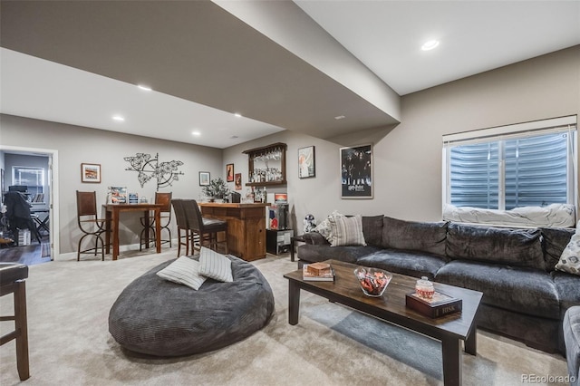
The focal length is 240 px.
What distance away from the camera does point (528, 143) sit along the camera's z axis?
103 inches

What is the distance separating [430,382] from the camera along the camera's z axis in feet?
4.69

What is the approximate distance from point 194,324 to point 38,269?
12.7 feet

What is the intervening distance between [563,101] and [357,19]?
2.21 meters

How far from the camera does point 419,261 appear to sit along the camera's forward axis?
251 centimetres

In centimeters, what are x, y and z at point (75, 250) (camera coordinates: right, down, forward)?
(-405, 109, 458)

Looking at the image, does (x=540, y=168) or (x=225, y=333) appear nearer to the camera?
(x=225, y=333)

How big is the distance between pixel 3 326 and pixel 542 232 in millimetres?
4904

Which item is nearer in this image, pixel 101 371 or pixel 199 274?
pixel 101 371

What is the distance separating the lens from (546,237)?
2273 millimetres

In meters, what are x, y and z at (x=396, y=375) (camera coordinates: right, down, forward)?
(0.66, 1.12, 1.49)

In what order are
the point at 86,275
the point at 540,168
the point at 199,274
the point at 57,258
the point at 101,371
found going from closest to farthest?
the point at 101,371
the point at 199,274
the point at 540,168
the point at 86,275
the point at 57,258

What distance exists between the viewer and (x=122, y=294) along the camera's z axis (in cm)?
197

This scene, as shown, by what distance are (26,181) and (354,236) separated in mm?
9776

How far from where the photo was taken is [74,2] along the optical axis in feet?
4.11

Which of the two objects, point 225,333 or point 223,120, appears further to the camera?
point 223,120

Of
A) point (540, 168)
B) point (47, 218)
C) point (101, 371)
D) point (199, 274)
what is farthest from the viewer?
point (47, 218)

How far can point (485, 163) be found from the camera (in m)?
2.90

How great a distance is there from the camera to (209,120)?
4.40 metres

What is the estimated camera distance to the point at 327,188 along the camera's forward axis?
4344 millimetres

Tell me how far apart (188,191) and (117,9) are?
5.23 metres

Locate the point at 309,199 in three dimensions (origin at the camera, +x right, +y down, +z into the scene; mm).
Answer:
(374, 130, 4641)

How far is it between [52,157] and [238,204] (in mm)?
3563
